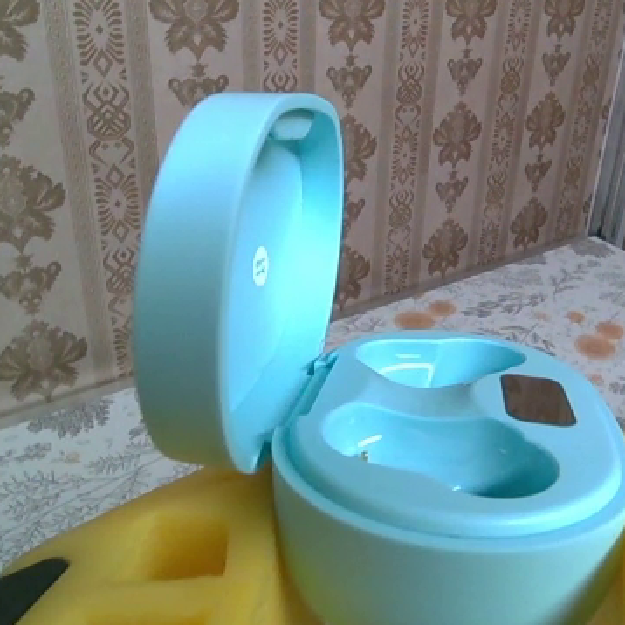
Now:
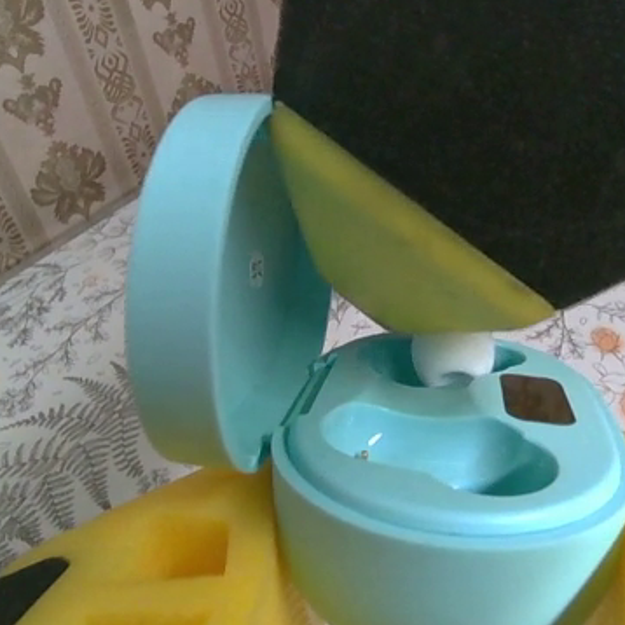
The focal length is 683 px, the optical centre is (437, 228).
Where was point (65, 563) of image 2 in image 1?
on the gripper
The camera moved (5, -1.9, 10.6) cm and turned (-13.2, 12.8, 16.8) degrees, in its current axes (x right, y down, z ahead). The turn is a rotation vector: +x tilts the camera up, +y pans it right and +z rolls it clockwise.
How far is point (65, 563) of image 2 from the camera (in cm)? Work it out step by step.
Same point in image 1: it moves with the camera, so can't triangulate
Depth by eye ≈ 6.1 cm
